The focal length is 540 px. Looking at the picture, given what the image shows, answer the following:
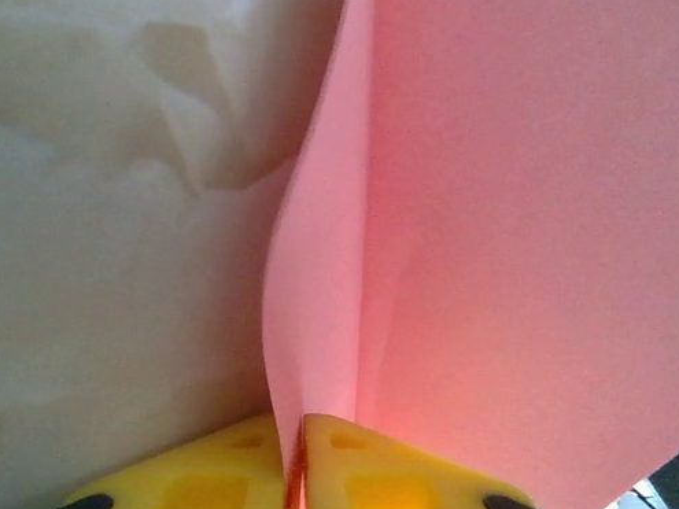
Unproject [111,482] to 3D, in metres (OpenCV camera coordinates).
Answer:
(-0.029, 0.029, 0.066)

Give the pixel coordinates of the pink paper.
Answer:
[521, 253]

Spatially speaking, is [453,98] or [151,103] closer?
[151,103]

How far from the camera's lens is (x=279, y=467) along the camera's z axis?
0.237ft

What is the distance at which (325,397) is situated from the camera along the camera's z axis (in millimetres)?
101

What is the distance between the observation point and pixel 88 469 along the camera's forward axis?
6.7 centimetres

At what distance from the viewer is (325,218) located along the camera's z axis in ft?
0.28

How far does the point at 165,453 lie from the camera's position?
0.07 metres

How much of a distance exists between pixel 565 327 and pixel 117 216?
9.5 centimetres

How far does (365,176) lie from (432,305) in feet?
0.10

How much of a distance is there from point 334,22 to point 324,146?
0.059 ft

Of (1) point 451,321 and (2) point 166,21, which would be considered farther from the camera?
(1) point 451,321

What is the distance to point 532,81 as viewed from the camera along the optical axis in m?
0.09

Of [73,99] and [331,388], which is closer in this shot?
[73,99]

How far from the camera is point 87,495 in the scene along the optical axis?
6.3 cm

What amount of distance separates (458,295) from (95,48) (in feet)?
0.27

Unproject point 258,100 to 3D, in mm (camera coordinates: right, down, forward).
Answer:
(-11, -21, 72)

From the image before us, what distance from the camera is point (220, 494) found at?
0.235ft
